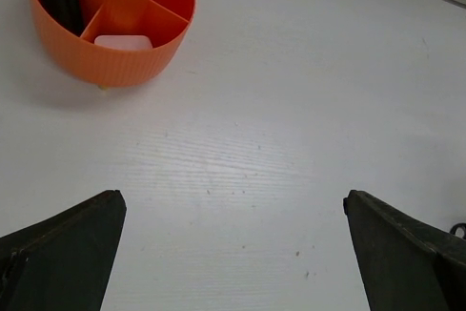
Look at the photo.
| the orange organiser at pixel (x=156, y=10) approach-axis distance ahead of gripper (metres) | 0.247 |
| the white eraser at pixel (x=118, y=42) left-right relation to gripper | left |
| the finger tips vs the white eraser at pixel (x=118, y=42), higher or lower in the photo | lower |
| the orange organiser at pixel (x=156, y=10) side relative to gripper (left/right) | left |
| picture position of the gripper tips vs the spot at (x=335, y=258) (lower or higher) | higher |
